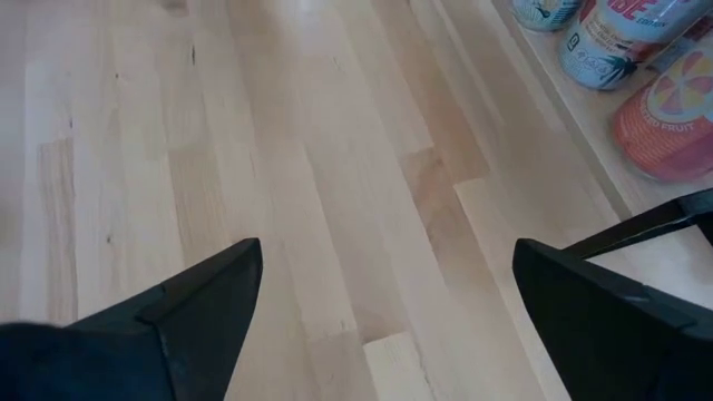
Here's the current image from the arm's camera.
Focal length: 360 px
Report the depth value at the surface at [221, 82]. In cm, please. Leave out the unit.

41.8

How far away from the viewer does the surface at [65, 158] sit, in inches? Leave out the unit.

14.6

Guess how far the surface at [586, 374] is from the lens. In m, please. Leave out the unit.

0.080

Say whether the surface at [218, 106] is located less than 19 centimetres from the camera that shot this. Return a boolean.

False

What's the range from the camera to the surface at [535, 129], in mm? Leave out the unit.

419

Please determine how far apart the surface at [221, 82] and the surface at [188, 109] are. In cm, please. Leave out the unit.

4.9

